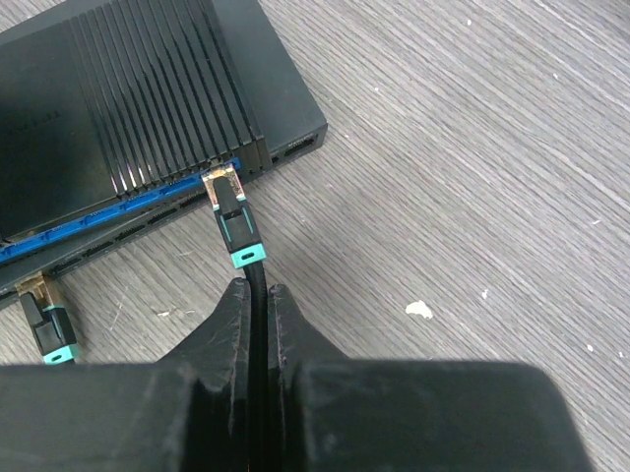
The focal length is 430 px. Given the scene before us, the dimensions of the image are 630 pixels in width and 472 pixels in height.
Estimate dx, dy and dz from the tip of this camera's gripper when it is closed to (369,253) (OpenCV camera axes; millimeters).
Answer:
(41, -13, 32)

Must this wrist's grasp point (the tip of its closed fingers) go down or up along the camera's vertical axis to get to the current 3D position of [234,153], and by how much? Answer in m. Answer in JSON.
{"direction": "up", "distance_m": 0.047}

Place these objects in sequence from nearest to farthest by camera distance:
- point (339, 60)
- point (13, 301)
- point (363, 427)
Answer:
point (363, 427), point (13, 301), point (339, 60)

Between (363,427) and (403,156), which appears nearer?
(363,427)

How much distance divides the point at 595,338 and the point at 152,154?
0.182 metres

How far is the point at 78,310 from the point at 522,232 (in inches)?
7.40

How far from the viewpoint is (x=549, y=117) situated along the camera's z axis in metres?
0.194

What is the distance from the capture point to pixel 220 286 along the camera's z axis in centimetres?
17.4

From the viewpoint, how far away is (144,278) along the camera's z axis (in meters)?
0.172

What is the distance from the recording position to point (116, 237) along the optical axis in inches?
6.37

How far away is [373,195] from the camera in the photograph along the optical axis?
184 mm

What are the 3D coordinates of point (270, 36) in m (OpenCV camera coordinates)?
(-0.018, -0.078, 0.167)

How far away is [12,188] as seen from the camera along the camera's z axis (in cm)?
12.7

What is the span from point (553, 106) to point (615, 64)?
0.111 ft

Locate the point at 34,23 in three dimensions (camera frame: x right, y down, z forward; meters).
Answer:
(-0.114, -0.087, 0.162)

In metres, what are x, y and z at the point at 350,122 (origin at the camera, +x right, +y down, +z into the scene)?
(0.015, -0.050, 0.189)

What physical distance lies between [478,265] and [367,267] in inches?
1.78

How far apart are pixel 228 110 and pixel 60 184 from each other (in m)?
0.059

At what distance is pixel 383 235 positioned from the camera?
0.181 m

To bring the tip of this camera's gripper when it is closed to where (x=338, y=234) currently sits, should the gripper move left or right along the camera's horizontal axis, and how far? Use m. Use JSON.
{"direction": "right", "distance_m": 0.028}

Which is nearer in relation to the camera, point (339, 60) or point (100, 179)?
point (100, 179)

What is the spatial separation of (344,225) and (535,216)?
0.080 m

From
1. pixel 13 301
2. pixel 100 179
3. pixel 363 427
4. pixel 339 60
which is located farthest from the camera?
pixel 339 60

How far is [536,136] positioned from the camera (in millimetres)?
192

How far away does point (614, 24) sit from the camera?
0.203 m

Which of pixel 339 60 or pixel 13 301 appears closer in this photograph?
pixel 13 301

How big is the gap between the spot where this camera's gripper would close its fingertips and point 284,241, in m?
0.036
